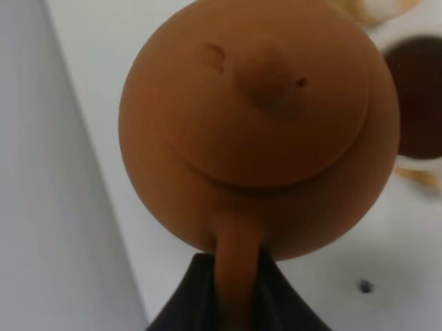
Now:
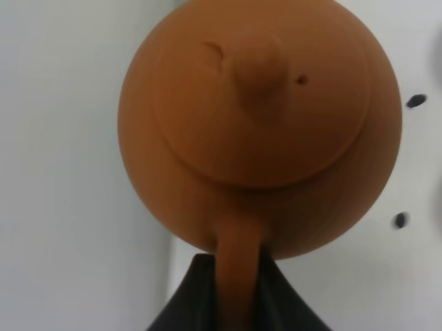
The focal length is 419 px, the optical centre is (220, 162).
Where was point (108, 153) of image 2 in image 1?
[25, 180]
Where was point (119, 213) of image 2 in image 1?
[58, 237]
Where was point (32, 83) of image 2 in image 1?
out of view
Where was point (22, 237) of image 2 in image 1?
out of view
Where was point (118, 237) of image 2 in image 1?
[65, 261]
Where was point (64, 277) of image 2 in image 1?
[18, 320]
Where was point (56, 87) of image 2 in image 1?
out of view
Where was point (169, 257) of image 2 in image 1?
[122, 264]
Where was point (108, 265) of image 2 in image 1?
[63, 292]
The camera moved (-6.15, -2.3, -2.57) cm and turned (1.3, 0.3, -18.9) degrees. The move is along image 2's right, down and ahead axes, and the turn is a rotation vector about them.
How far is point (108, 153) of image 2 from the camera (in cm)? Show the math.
Same point in image 1: (25, 180)
Lens distortion: small
Without the rotation = (25, 180) rotated by (-1.3, -0.3, 18.9) degrees = (26, 125)
Disparity in x = 26 - 108 = -82 px
Pixels from centre = 26 - 220 = -194 px
Depth = (focal length · move right - pixels from centre · move ahead) / disparity = (419 · (-6.15) - (-194) · (-2.57)) / (-82) = (-2576.85 - 498.58) / (-82) = -3075.43 / (-82) = 37.5 cm
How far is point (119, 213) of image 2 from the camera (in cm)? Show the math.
Same point in image 1: (58, 237)
Lens distortion: small
Without the rotation = (58, 237) rotated by (-1.3, -0.3, 18.9) degrees = (38, 190)
Disparity in x = 38 - 119 = -81 px
Pixels from centre = 38 - 220 = -182 px
Depth = (focal length · move right - pixels from centre · move ahead) / disparity = (419 · (-6.15) - (-182) · (-2.57)) / (-81) = (-2576.85 - 467.74) / (-81) = -3044.59 / (-81) = 37.6 cm
